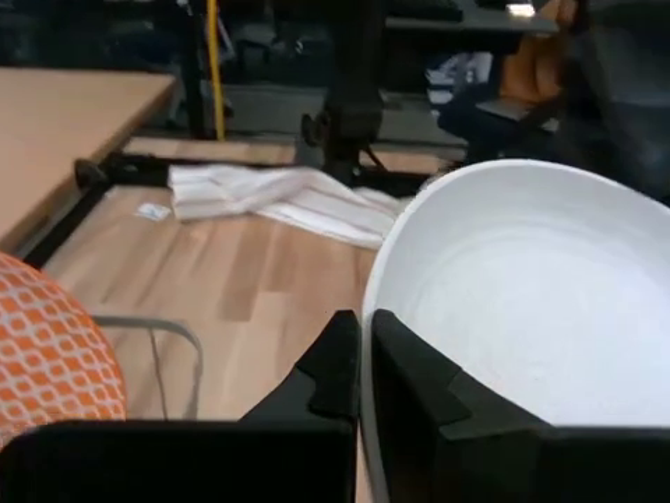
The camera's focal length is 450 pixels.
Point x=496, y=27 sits 98.4 centimetres from the camera.
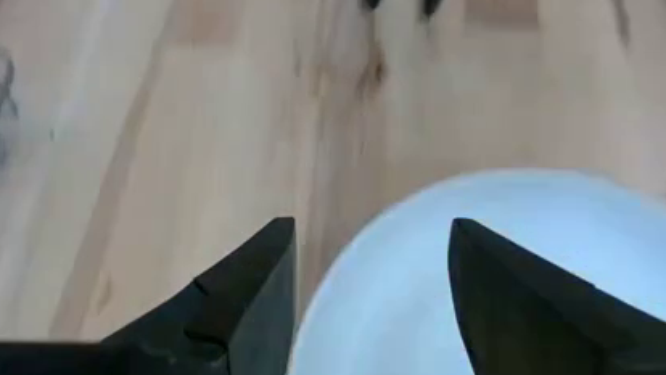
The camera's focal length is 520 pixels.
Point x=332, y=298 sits 21.8 centimetres from the camera.
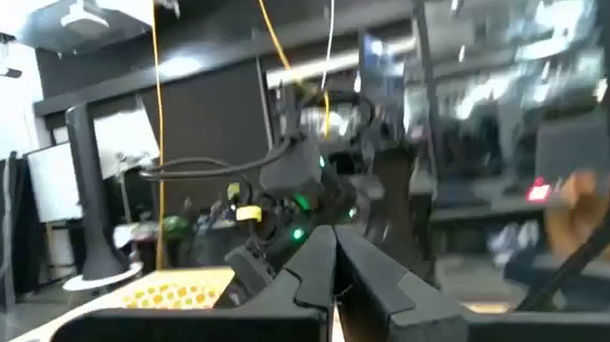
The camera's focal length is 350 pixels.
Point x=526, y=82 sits 331.6 centimetres from the camera.
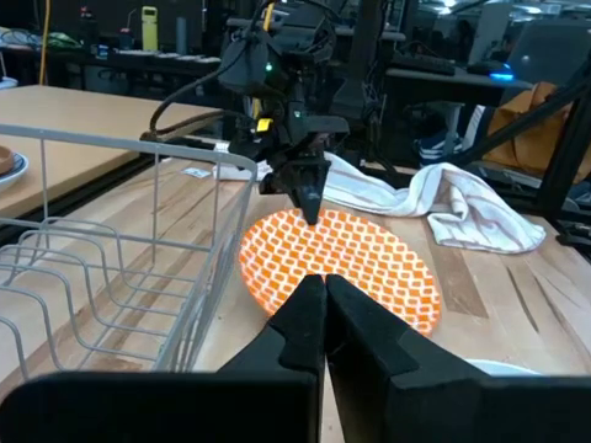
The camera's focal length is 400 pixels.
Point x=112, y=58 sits 208.3 centimetres from the camera.
